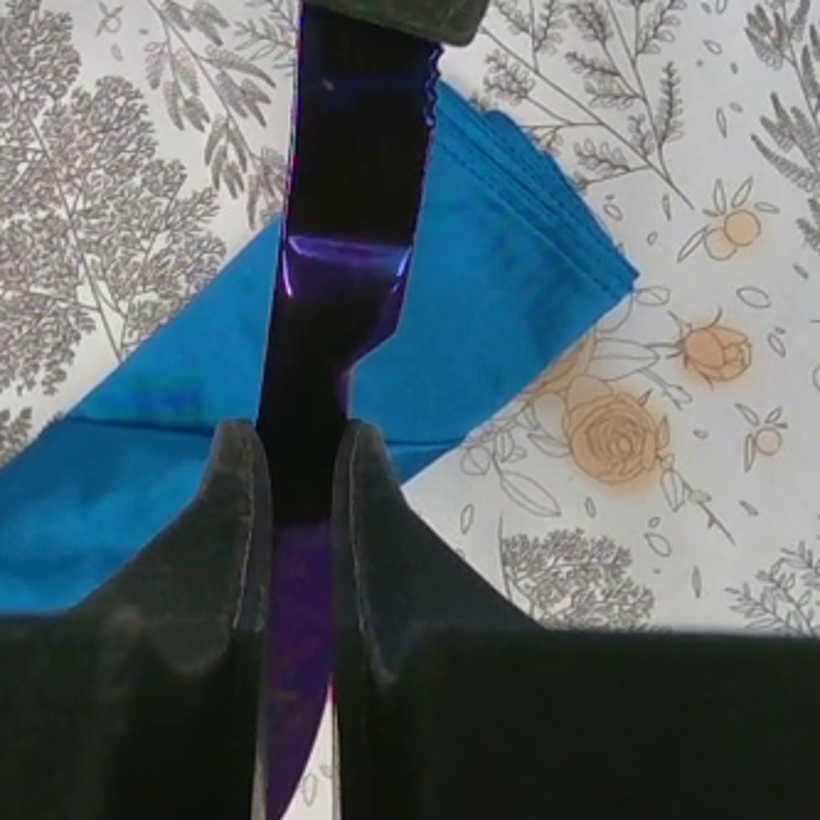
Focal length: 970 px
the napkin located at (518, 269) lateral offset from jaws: 2.4 inches to the right
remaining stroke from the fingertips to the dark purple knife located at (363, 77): 1.0 inches
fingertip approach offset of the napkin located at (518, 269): 4.6 inches
